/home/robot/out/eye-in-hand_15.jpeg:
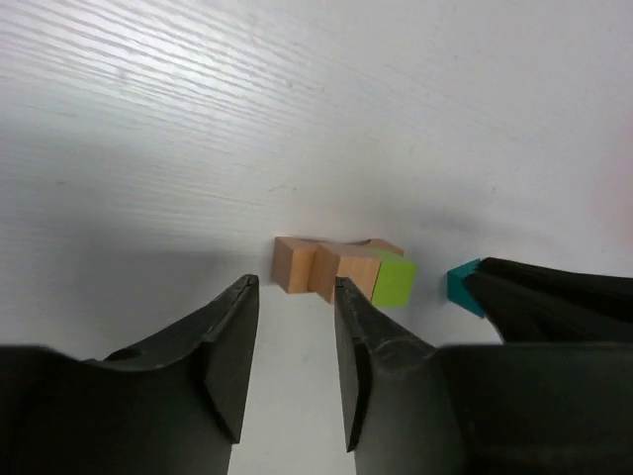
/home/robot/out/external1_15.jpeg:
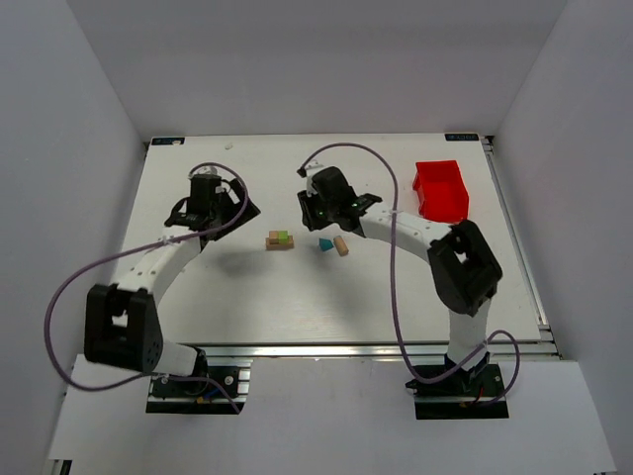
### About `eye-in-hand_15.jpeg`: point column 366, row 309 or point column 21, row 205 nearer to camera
Point column 366, row 309

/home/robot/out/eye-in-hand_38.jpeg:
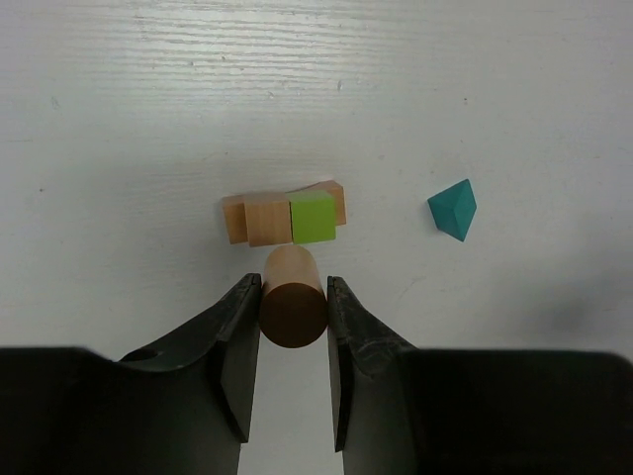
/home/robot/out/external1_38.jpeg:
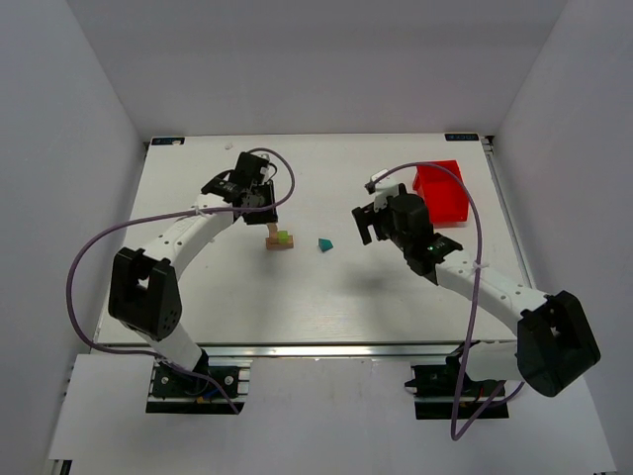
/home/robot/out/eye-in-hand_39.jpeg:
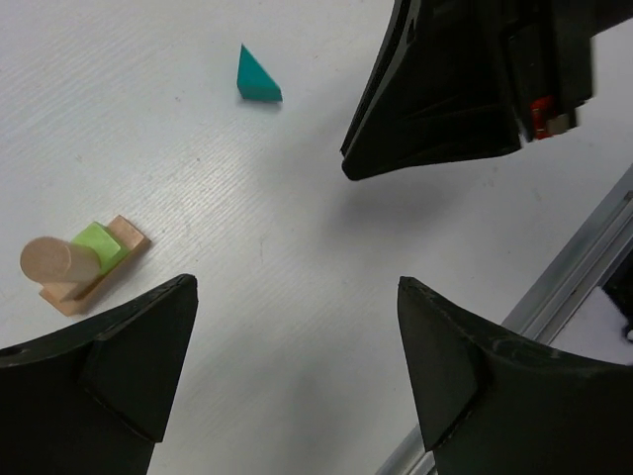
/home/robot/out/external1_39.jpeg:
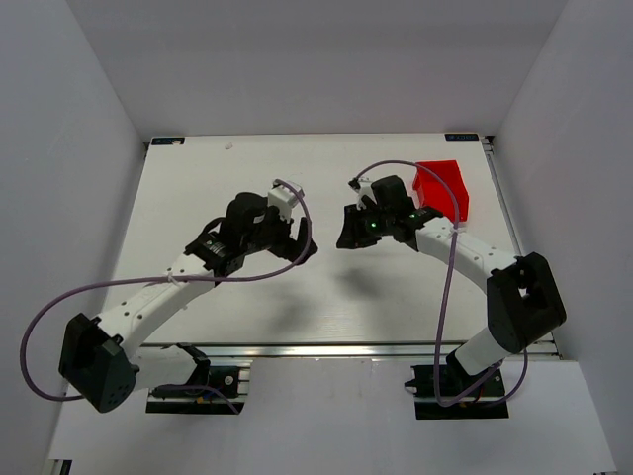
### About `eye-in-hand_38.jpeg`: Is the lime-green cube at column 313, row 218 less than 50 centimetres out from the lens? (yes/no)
Yes

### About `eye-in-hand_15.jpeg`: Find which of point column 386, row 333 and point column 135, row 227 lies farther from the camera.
Point column 135, row 227

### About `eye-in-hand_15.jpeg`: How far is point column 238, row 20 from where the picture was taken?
17.5 centimetres

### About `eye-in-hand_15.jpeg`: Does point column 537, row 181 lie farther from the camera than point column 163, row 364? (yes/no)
Yes

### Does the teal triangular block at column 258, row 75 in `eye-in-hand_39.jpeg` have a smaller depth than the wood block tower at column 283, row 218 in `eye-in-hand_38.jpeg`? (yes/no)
No

